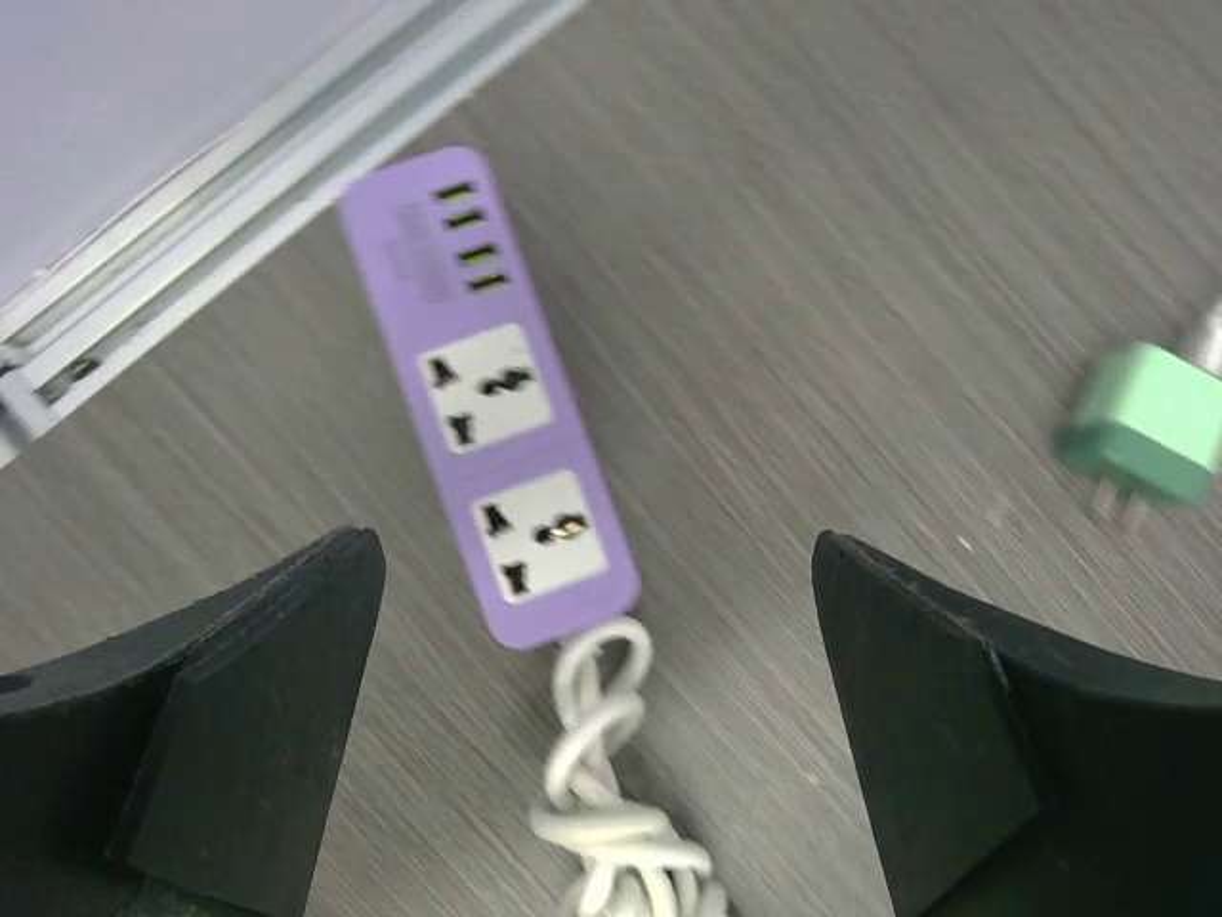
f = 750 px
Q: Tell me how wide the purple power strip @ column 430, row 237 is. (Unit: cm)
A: 4.8 cm
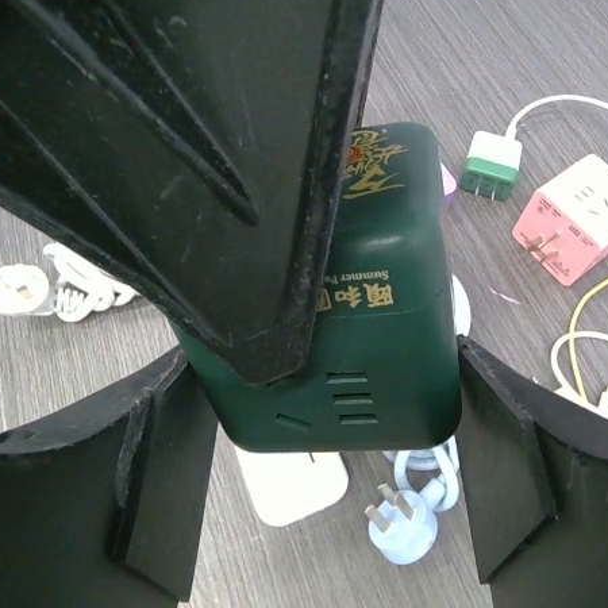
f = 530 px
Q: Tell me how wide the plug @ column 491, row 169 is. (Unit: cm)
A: 4.1 cm
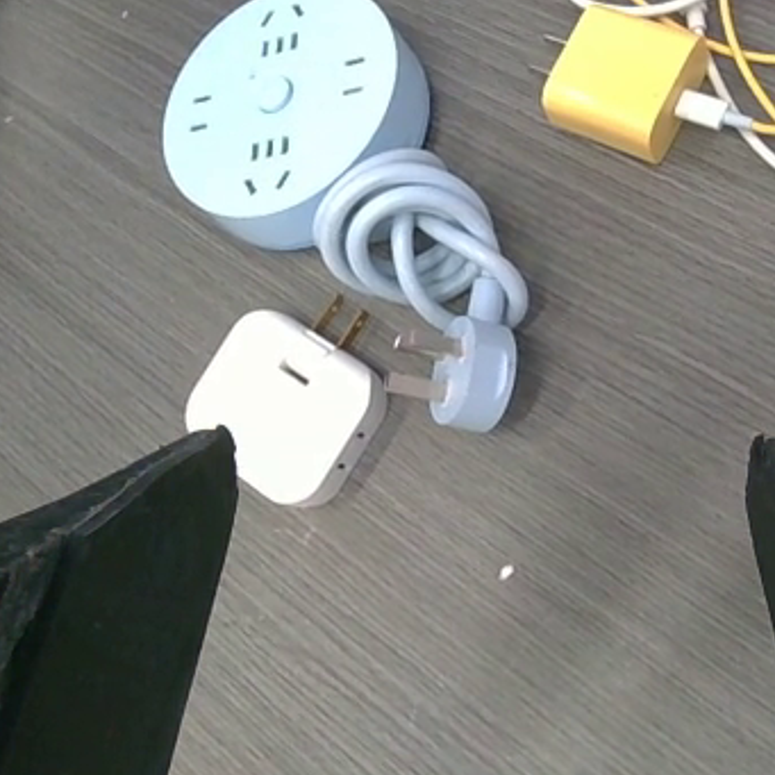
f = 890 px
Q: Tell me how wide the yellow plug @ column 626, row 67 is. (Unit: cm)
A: 4.3 cm
